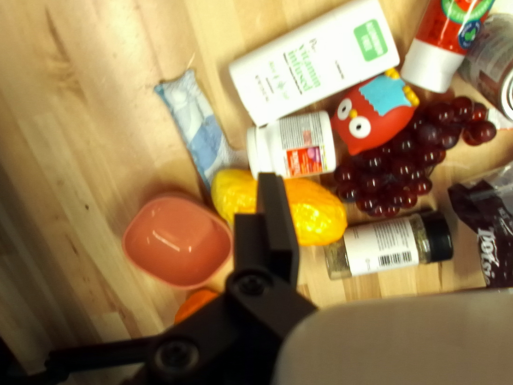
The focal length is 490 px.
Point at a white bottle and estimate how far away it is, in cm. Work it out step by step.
Position in the image: (335, 51)
Opposite edges: (239, 95), (388, 26)
Size in pixels = √((388 - 239)² + (95 - 26)²) = 164 px
Real size ≈ 11.5 cm
Depth = focal length · real size / size in pixels = 490 · 11.5 / 164 = 34.4 cm
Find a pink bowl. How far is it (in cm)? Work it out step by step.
Position in the image: (179, 237)
Opposite edges: (138, 213), (217, 270)
Size in pixels = √((217 - 138)² + (270 - 213)²) = 97 px
Real size ≈ 9.2 cm
Depth = focal length · real size / size in pixels = 490 · 9.2 / 97 = 46.5 cm
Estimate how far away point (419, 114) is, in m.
0.38
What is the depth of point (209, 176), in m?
0.43
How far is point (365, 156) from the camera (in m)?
0.39
